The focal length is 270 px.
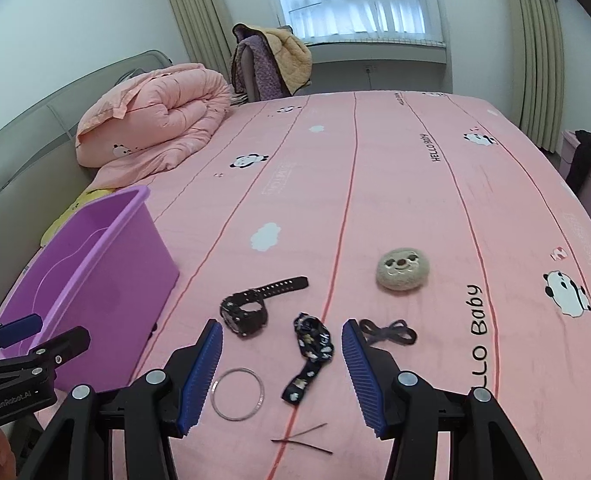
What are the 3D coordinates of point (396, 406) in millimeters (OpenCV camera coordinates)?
(32, 51, 66)

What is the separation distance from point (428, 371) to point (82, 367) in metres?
0.431

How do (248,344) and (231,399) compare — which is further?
(248,344)

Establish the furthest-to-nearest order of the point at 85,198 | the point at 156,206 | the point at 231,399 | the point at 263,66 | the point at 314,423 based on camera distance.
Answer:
1. the point at 263,66
2. the point at 85,198
3. the point at 156,206
4. the point at 231,399
5. the point at 314,423

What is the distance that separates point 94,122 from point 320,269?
1.053 metres

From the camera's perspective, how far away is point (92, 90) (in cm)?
100.1

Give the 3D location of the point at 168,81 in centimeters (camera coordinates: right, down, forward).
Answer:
(-51.1, -68.0, 86.5)

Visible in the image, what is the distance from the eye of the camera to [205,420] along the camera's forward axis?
256 mm

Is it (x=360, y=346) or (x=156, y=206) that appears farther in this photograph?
(x=156, y=206)

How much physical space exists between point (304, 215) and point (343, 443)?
16.03 inches

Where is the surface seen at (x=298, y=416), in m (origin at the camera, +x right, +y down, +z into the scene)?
(0.006, 0.196, 0.248)

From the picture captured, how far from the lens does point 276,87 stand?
1.492m

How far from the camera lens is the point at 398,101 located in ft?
3.425

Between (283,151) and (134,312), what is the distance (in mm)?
631

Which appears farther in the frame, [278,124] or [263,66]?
[263,66]

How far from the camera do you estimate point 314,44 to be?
1889 millimetres

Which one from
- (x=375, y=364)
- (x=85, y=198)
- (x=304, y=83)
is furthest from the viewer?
(x=304, y=83)

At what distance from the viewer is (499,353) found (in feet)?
0.782

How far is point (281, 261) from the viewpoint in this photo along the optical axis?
0.443m

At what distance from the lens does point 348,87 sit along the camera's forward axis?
7.909 ft

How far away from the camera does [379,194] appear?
20.82 inches

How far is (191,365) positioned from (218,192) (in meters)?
0.641

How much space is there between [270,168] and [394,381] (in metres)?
0.696
